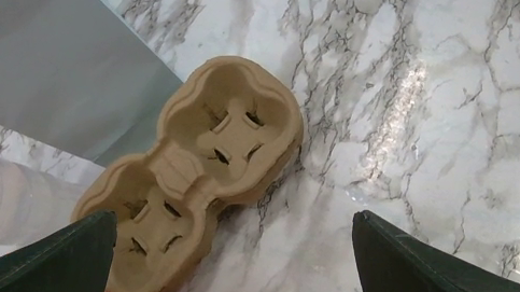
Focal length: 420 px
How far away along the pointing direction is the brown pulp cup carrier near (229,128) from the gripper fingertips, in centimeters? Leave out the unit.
19.0
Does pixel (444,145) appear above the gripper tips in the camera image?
Yes.
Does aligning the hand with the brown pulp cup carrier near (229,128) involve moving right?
No.
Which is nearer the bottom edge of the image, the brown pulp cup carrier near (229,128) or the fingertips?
The fingertips.
